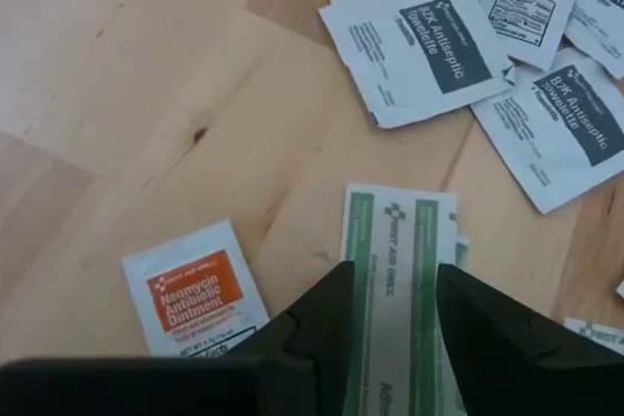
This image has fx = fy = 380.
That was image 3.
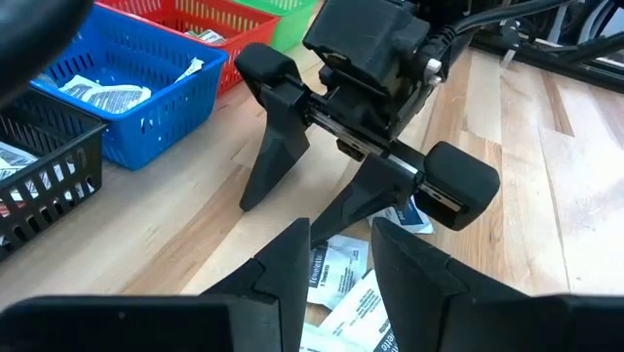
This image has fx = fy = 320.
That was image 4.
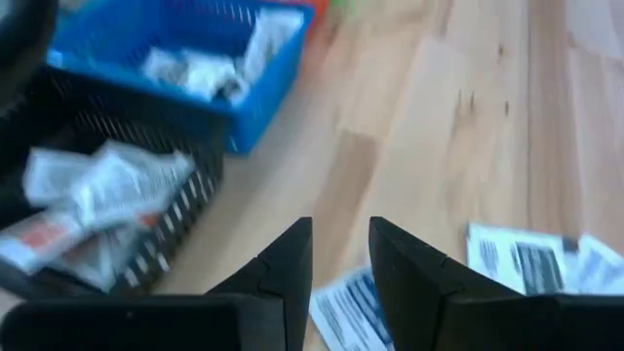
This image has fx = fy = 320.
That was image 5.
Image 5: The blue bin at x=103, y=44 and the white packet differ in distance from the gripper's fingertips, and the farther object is the blue bin.
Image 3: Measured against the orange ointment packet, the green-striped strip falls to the right in the image.
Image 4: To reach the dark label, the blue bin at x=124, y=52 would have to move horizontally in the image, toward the right.
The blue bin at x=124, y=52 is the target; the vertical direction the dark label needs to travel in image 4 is up.
